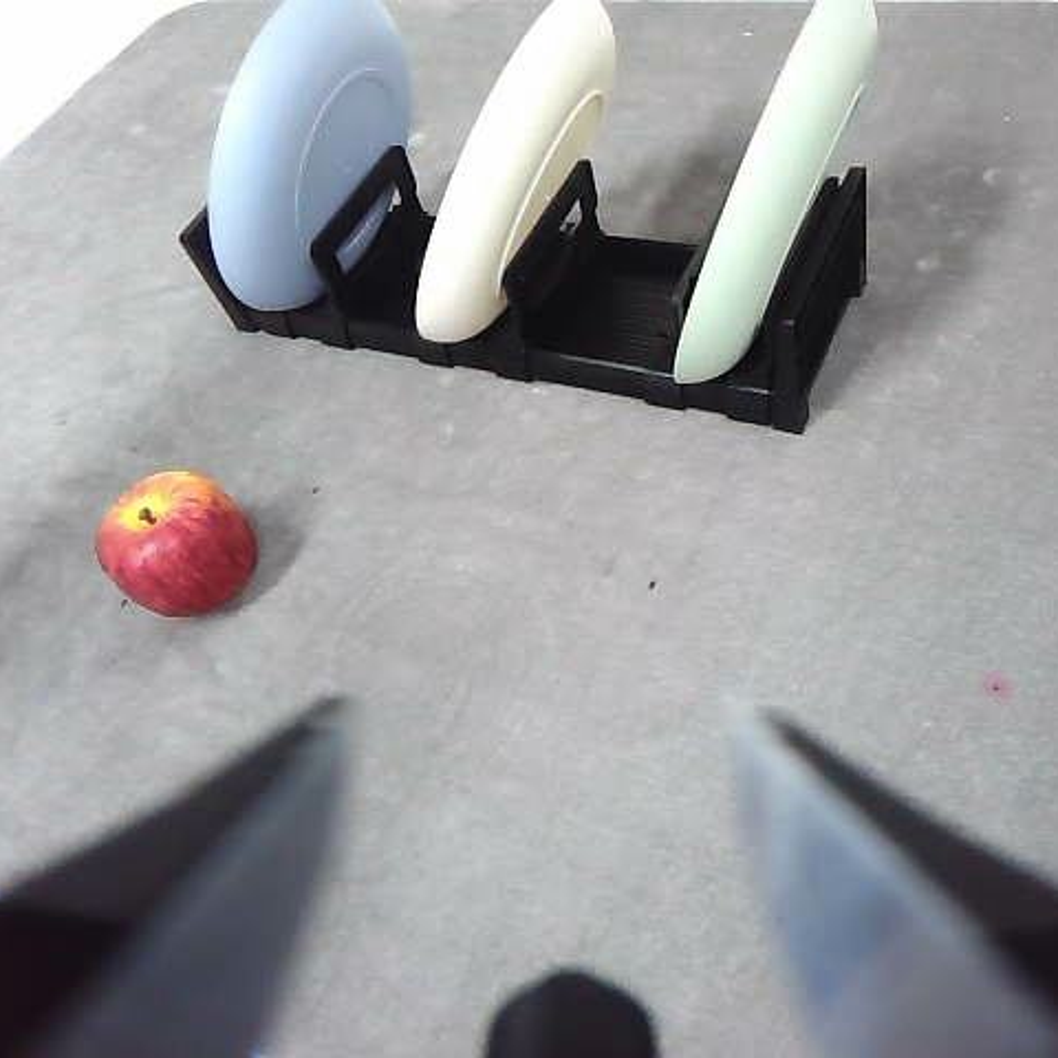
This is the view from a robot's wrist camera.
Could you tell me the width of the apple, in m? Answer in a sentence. A gripper closing on the apple needs an opening of about 0.079m.
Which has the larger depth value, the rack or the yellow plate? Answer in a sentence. Comparing the yellow plate and the rack, the more distant object is the rack.
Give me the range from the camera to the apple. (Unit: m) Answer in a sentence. The apple appears at a camera distance of 0.499m.
